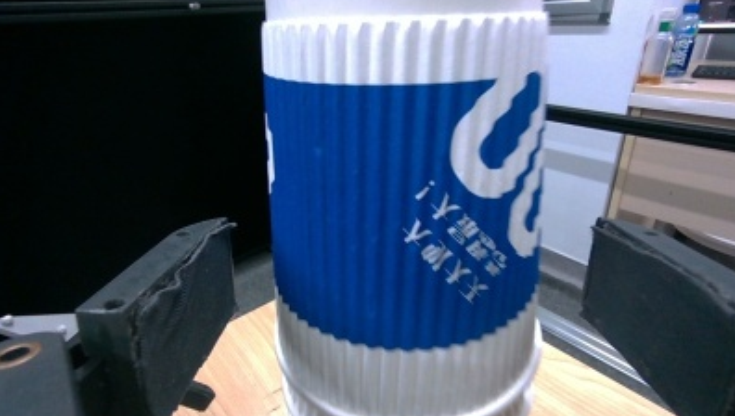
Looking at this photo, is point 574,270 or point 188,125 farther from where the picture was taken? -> point 574,270
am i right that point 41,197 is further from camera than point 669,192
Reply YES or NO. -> NO
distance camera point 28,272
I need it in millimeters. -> ~1031 millimetres
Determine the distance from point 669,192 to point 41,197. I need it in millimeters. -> ~1780 millimetres
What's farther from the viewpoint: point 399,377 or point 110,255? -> point 110,255
